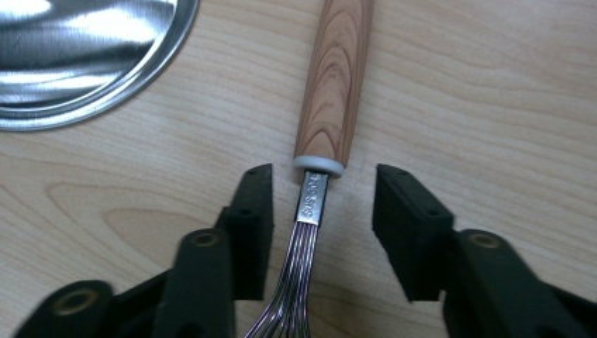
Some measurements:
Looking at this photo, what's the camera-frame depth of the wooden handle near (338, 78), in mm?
124mm
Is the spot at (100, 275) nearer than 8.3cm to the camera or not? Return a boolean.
False
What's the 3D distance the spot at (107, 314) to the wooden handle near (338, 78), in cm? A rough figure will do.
11cm
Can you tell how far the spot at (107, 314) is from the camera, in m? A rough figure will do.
0.05m
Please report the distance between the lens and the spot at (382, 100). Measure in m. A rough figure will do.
0.14m
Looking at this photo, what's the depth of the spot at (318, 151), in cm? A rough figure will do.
12cm
